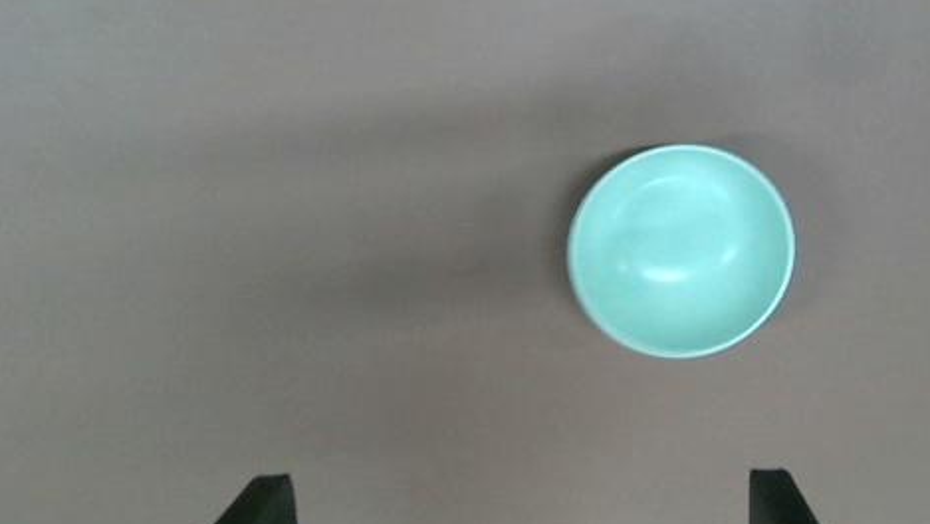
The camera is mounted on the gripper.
Compute the distance along the gripper's forward axis from the finger tips to the green bowl located at [681, 241]. Use cm. No need to be exact. Format: JSON Answer: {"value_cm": 35}
How far is the green bowl located at [681, 241] displaced sideways from the gripper fingers? Use cm. No need to be exact. Format: JSON Positive means right. Answer: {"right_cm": 8}
